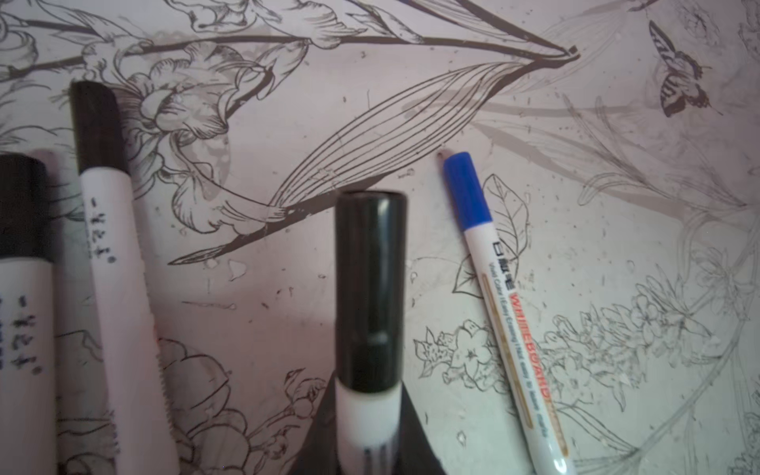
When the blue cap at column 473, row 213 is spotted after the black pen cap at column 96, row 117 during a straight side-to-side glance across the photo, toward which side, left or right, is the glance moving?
right
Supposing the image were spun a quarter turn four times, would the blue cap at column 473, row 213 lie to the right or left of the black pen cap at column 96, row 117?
right
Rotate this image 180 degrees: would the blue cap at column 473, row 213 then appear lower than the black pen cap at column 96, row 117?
no
